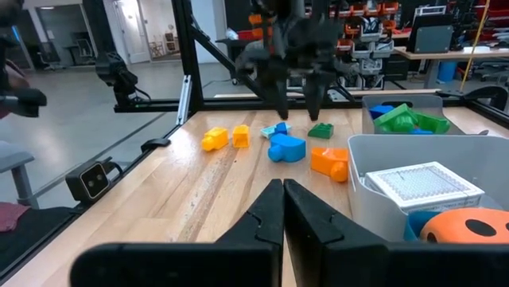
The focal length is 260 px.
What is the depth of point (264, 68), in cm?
36.8
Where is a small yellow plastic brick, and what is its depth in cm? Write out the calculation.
Position in the image: (241, 131)
Edge pixels: (241, 125), (241, 147)
Span in pixels = 147 − 125 = 22 px
Physical span ≈ 4.6 cm
Distance from the camera = focal length × physical span / span in pixels = 260 × 4.6 / 22 = 54.4 cm
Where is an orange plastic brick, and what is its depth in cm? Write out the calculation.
Position in the image: (329, 159)
Edge pixels: (329, 148), (329, 175)
Span in pixels = 175 − 148 = 27 px
Physical span ≈ 4.4 cm
Distance from the camera = focal length × physical span / span in pixels = 260 × 4.4 / 27 = 42.4 cm
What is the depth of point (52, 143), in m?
2.749
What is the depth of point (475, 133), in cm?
52.4
